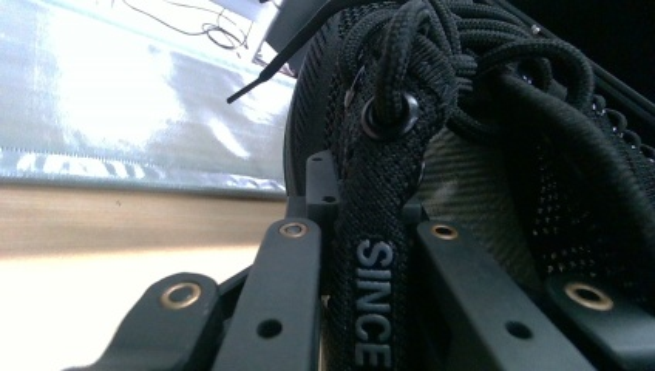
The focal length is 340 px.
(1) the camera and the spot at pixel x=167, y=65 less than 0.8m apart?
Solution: Yes
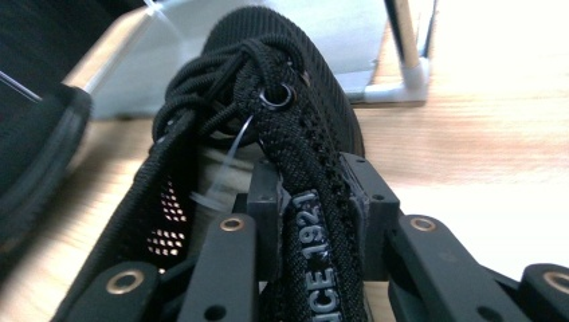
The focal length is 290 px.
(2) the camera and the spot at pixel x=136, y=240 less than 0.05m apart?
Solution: No
